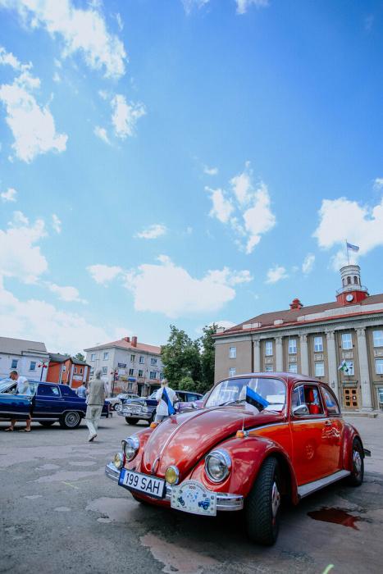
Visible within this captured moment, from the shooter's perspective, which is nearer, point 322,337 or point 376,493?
point 376,493

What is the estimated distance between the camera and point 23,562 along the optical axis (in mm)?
2418

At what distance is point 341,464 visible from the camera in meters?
4.80

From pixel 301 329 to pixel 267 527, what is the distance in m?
38.7

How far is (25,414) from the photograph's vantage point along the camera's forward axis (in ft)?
32.8

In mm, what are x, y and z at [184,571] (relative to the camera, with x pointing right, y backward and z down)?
(-46, -2422, 1998)

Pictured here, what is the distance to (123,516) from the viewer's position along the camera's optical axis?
11.3ft

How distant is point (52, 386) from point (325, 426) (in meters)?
9.25

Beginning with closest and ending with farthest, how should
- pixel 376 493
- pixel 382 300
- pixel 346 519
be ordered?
pixel 346 519 < pixel 376 493 < pixel 382 300

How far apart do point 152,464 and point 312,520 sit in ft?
6.22

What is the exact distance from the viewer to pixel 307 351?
38.5 metres

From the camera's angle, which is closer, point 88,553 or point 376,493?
point 88,553

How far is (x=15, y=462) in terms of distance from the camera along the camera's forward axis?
5.70 m

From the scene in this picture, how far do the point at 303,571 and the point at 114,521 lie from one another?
5.77 ft

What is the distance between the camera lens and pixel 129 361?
6016 centimetres

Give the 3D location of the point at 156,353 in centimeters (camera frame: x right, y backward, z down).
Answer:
(-667, -6531, 1248)

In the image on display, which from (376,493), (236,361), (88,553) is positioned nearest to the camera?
(88,553)

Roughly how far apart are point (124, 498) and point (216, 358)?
43998 millimetres

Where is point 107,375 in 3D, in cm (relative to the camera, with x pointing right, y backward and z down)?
(-1419, -5803, 1481)

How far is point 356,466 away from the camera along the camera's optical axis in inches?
205

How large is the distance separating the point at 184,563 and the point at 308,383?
2.89m

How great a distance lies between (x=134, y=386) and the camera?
60062mm

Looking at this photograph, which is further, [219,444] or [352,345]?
[352,345]
